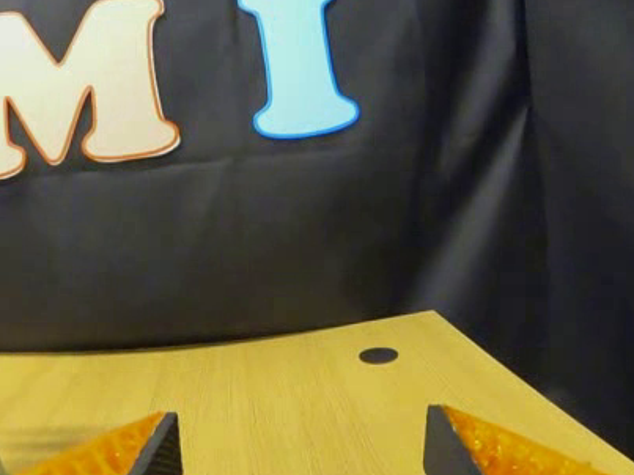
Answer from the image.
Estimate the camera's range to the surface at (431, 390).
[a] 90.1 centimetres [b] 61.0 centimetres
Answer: b
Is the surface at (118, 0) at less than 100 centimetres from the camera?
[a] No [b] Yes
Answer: b
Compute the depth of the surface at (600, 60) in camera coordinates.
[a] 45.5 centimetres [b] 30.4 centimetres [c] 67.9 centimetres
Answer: c
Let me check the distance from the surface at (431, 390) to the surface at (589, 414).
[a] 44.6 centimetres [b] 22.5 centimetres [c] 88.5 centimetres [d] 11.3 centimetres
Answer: a
